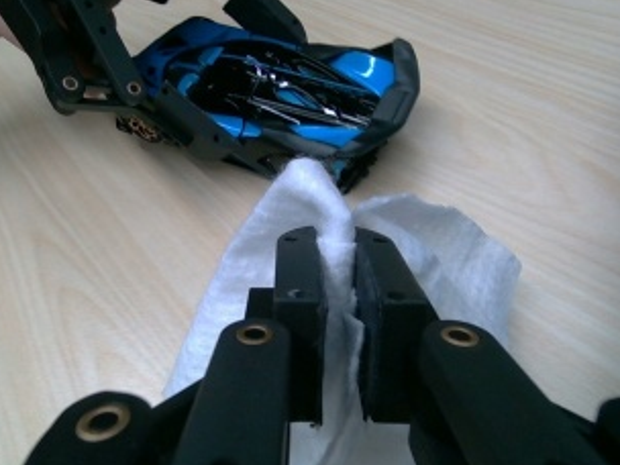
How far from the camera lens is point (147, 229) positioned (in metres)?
0.203

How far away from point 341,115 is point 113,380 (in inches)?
5.36

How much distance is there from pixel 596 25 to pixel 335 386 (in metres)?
0.236

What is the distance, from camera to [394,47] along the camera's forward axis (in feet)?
0.617

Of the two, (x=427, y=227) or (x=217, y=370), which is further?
(x=427, y=227)

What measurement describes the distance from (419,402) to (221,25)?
20.6 cm

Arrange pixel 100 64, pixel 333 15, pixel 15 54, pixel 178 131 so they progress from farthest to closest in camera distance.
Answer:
1. pixel 15 54
2. pixel 333 15
3. pixel 178 131
4. pixel 100 64

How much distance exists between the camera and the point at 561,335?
142mm

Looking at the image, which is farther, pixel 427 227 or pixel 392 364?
pixel 427 227

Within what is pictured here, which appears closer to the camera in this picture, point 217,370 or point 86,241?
point 217,370

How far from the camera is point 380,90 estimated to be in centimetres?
18.3

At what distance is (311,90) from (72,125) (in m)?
0.167

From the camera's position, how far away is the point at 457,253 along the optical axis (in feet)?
0.436

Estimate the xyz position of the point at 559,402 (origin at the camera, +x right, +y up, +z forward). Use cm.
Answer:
(7.2, -4.9, 13.1)

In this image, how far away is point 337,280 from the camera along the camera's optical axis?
9.6cm

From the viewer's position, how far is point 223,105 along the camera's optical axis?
0.646ft

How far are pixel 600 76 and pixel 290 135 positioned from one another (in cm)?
14.4

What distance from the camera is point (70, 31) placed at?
16.5cm

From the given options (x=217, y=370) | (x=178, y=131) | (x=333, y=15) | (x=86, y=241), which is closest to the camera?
(x=217, y=370)

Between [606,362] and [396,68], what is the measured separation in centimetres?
12.7

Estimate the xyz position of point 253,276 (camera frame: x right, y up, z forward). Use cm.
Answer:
(-1.4, -1.1, 11.2)

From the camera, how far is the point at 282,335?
0.068 metres

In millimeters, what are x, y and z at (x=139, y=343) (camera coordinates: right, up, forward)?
(-66, -43, 169)
